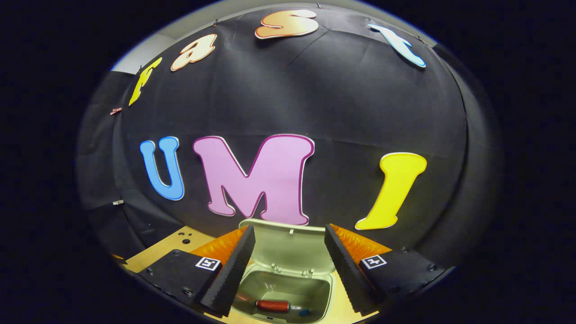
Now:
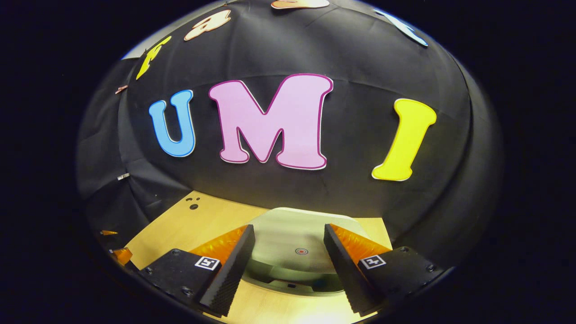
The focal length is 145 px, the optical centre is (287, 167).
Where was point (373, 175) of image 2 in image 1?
[357, 227]
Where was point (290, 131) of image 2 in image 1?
[272, 194]
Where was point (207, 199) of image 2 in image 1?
[198, 235]
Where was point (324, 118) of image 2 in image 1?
[305, 181]
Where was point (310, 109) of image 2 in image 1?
[290, 173]
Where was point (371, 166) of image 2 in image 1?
[355, 219]
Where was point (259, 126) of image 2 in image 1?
[242, 187]
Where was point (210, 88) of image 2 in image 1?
[194, 141]
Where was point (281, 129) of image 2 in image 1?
[263, 192]
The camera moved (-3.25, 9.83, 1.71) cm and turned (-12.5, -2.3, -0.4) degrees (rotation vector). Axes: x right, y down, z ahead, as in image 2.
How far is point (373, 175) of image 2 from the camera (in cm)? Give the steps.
Match in image 1: (357, 227)
Lens distortion: too large to triangulate
Estimated depth: about 38.3 cm
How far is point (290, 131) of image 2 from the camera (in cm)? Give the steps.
Match in image 1: (272, 194)
Lens distortion: too large to triangulate
Estimated depth: about 36.1 cm
